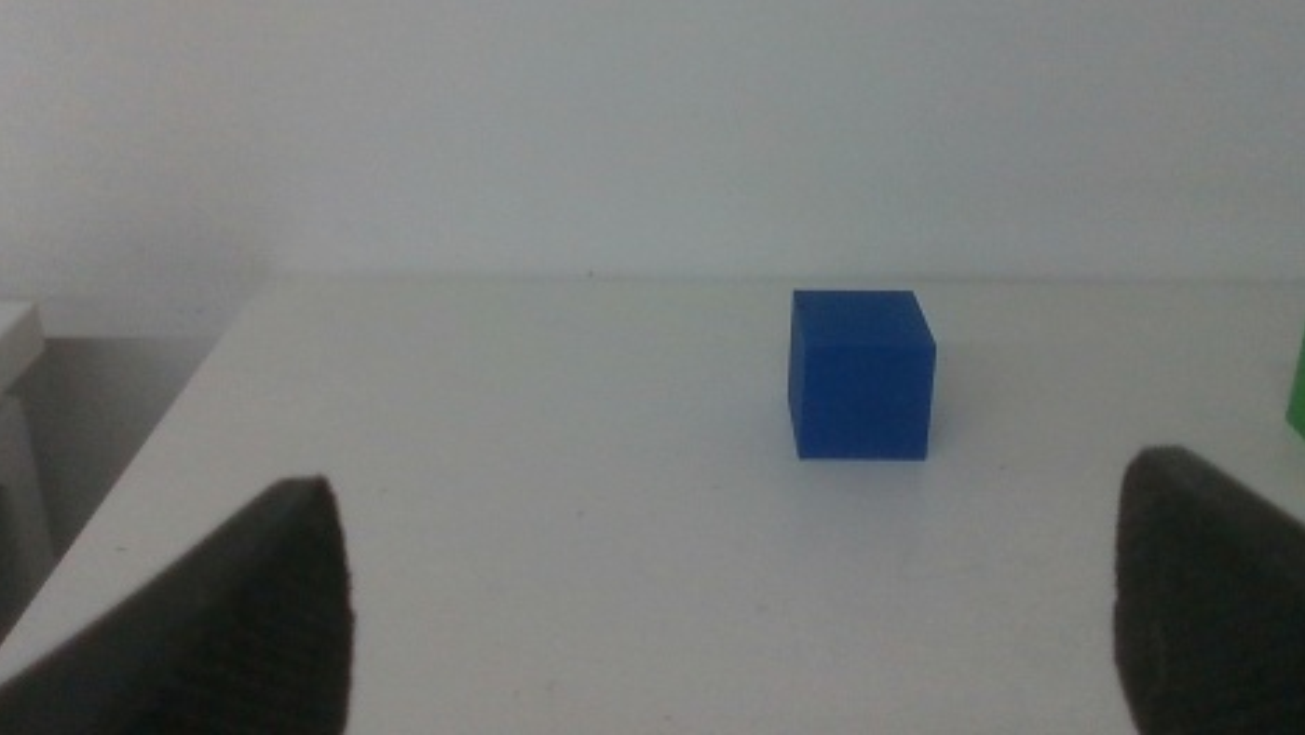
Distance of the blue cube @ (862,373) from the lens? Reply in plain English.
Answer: The distance from the camera to the blue cube @ (862,373) is 484 mm.
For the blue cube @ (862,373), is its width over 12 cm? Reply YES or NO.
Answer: NO
